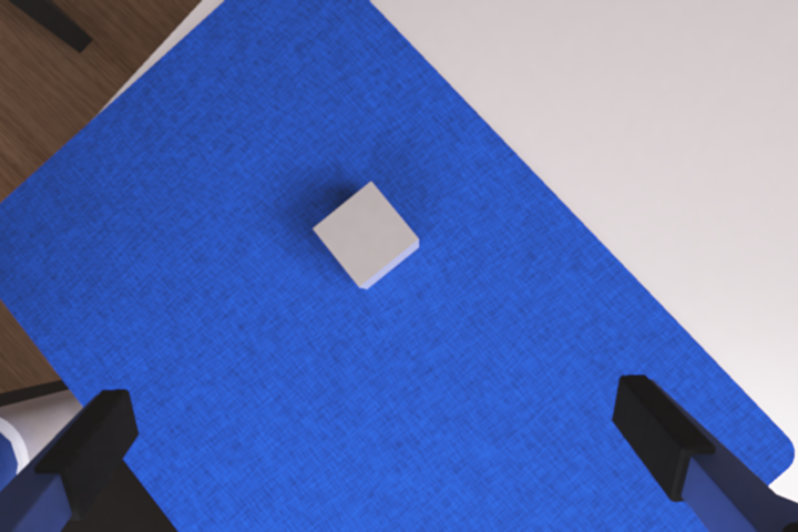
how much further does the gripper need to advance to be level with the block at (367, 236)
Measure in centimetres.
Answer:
Something like 25.1 cm.
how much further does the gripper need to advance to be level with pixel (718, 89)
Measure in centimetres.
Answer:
Something like 33.0 cm.
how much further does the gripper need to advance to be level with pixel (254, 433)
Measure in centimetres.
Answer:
Something like 24.6 cm.
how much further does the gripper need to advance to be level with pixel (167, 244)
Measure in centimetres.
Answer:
Something like 32.0 cm.
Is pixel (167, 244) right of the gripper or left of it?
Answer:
I'd say left.
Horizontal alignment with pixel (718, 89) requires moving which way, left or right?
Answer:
Going by the photo, right.
